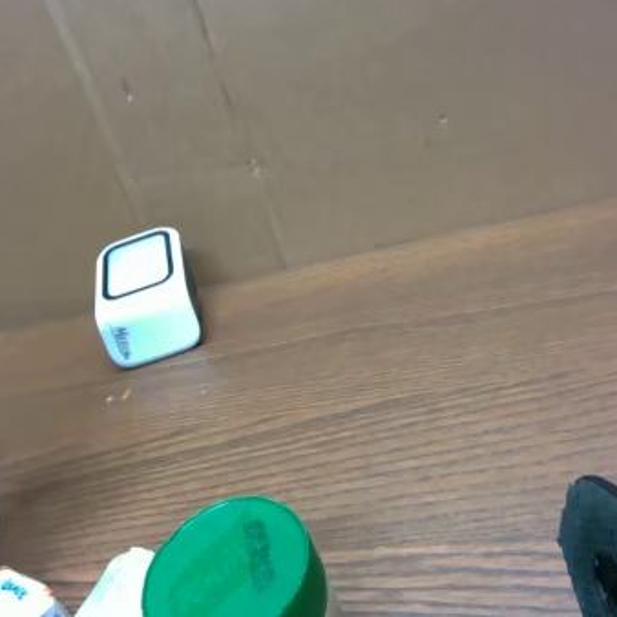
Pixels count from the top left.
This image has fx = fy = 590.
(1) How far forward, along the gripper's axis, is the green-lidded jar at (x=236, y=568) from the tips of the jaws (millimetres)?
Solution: 83 mm
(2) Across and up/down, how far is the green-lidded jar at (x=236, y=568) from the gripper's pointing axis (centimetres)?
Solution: Left by 1.7 cm, down by 11.5 cm
